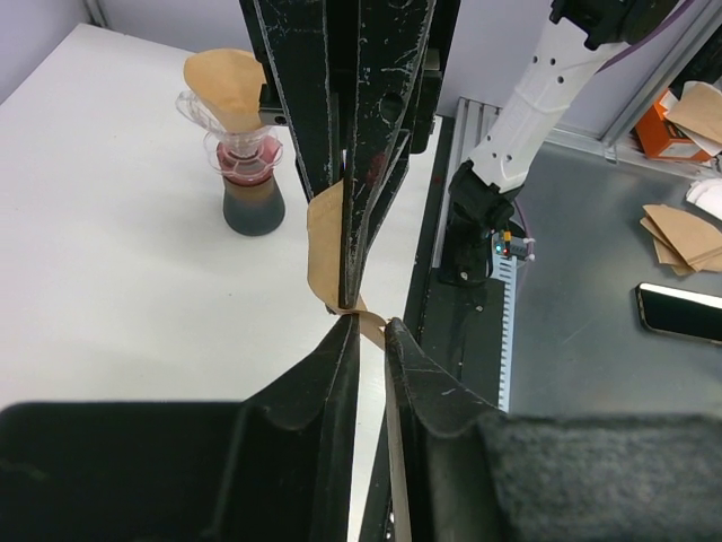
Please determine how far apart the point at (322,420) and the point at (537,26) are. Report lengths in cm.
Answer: 82.6 cm
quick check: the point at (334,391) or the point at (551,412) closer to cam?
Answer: the point at (334,391)
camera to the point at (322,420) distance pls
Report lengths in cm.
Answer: 6.6 cm
